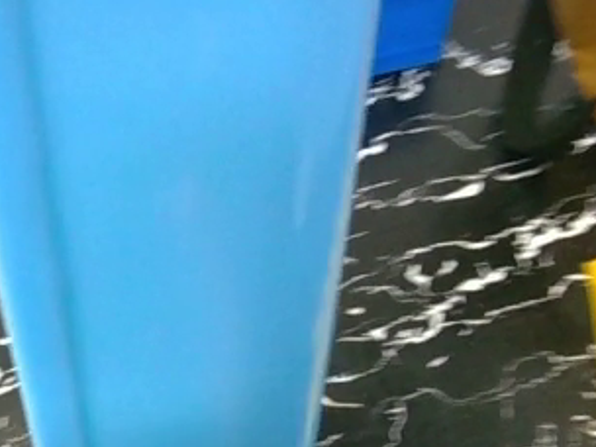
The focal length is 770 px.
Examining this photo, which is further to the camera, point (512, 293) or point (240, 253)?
point (512, 293)

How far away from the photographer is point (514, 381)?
46.3 cm

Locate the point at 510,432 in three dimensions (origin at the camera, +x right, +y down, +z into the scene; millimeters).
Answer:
(122, 120, 444)

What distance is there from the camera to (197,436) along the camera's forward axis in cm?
6.0

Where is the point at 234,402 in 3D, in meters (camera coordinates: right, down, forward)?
(-0.005, 0.014, 0.059)

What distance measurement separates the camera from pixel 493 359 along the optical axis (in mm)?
472

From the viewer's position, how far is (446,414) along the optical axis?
0.450 m

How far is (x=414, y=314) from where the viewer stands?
0.490 m

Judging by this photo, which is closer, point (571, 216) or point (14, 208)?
point (14, 208)

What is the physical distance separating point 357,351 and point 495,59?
0.275 meters

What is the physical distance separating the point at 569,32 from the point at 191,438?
0.525 meters

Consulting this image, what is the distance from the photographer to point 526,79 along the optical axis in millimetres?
579

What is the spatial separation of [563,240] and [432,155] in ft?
0.352

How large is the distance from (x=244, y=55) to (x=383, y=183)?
510 millimetres

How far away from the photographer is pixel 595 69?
544 millimetres

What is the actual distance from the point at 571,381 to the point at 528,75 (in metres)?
0.227

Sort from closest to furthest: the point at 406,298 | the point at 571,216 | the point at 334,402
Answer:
the point at 334,402
the point at 406,298
the point at 571,216

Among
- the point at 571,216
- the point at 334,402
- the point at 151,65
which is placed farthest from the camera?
the point at 571,216

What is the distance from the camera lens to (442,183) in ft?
1.817

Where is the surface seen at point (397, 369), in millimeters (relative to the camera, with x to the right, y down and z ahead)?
(60, 89, 467)

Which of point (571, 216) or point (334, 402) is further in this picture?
point (571, 216)

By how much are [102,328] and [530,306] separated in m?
0.471

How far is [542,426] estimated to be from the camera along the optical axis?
17.57 inches
